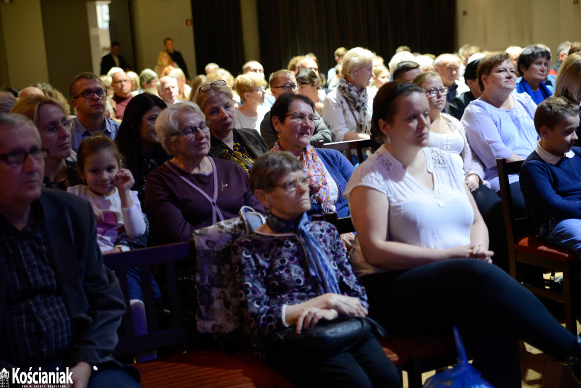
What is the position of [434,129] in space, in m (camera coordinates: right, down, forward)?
(0.85, -0.38, 3.42)

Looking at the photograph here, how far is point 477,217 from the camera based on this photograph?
2.24 m

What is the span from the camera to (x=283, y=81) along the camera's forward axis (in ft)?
16.3

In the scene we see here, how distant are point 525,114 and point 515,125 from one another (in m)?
0.12

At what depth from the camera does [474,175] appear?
3401 mm

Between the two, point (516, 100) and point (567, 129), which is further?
point (516, 100)

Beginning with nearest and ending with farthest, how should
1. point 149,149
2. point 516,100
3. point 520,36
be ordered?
1. point 149,149
2. point 516,100
3. point 520,36

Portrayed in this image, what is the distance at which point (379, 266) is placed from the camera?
2.08 m

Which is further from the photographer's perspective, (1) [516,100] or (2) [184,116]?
(1) [516,100]

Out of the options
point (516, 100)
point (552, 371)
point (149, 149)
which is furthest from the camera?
point (516, 100)

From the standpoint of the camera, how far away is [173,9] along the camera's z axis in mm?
11162

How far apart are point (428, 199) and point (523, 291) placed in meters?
0.44

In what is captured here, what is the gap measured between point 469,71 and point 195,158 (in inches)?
109

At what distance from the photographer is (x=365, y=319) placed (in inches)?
71.4

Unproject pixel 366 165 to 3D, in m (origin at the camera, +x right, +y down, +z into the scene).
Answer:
(0.28, -0.10, 2.15)

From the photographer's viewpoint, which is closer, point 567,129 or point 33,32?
point 567,129

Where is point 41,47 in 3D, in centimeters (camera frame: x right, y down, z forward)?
(-443, -260, 1038)

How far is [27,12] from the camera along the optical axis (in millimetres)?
10224

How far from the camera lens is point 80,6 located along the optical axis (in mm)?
11247

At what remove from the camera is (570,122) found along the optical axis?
109 inches

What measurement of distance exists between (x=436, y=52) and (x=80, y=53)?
7.20 meters

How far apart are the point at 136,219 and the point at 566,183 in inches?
79.1

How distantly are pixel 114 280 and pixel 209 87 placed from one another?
1.60m
